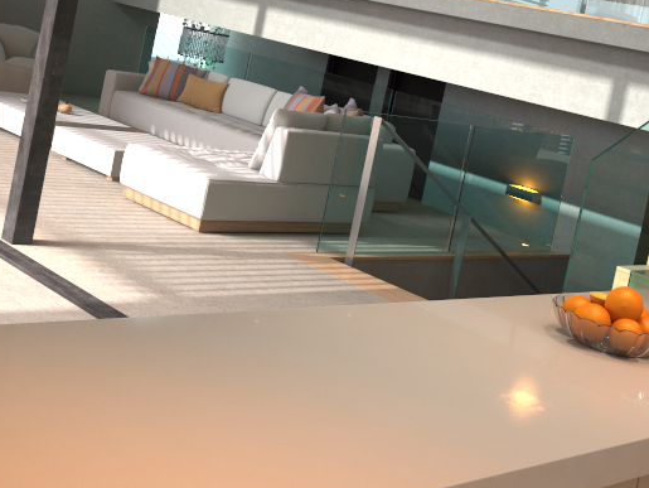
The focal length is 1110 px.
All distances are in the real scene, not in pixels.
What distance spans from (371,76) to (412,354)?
10.6m

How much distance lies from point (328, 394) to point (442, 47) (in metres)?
7.91

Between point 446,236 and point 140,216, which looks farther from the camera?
point 446,236

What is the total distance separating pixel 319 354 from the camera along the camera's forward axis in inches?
89.9

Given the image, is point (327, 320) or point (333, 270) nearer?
point (327, 320)

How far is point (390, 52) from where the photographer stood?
10.1 meters

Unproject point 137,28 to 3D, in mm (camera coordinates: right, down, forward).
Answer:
(-2334, -2679, 13776)

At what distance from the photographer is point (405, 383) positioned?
2.21 meters

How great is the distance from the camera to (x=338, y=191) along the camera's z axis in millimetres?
7514

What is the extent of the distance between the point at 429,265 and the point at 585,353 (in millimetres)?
5508

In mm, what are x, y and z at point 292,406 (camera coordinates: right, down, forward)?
(-53, 274, 1972)

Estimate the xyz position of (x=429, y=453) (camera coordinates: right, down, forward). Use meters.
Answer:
(0.17, 0.34, 1.89)

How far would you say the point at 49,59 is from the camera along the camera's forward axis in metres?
6.00

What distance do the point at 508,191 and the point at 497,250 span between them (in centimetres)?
51

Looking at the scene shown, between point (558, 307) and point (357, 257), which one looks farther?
point (357, 257)

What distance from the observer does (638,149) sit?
5.92 metres

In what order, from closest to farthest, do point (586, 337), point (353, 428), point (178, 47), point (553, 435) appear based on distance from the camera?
point (353, 428)
point (553, 435)
point (586, 337)
point (178, 47)

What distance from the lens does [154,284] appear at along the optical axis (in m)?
5.99

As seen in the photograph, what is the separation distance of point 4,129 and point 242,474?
8818 millimetres

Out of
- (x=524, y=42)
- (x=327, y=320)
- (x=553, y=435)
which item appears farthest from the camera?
(x=524, y=42)

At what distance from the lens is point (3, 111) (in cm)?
967

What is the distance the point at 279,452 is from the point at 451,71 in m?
8.11

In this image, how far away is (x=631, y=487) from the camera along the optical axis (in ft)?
7.31
